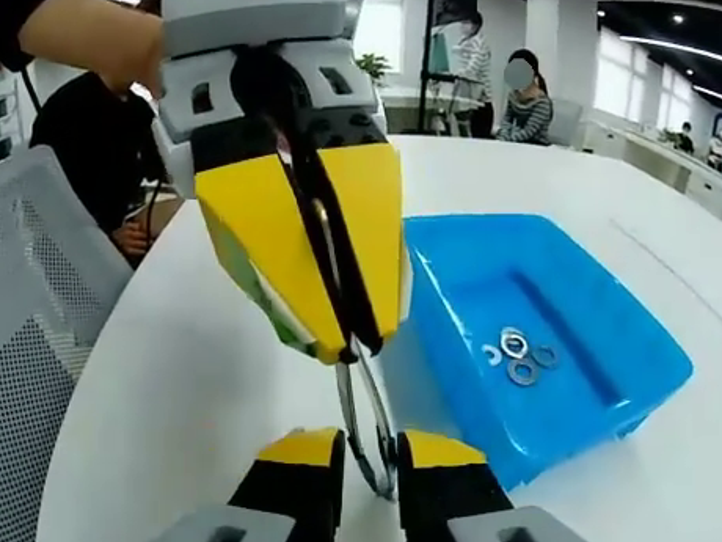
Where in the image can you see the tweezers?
[382, 483]

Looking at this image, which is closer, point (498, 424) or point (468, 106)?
point (498, 424)

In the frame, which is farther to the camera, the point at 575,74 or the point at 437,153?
the point at 575,74

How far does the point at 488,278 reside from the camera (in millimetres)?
238

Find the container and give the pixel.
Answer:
[579, 429]

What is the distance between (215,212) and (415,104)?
216.7 centimetres

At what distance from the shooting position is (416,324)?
199mm

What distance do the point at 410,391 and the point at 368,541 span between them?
0.081 m

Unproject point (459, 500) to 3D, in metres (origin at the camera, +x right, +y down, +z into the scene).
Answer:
(0.023, 0.055, 0.063)

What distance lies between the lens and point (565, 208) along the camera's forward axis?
0.384 m

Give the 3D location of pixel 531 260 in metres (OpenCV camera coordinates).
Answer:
(0.130, -0.009, 0.231)

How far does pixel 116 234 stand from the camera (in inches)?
25.19

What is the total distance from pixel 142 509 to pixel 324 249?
14.7cm

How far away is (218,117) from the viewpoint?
0.080m

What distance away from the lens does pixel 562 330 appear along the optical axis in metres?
0.190

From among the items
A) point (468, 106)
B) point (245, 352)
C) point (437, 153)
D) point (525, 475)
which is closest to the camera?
point (525, 475)

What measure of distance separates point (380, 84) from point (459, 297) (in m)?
3.139

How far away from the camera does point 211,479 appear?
4.58 inches

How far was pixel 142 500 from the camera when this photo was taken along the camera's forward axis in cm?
10.0
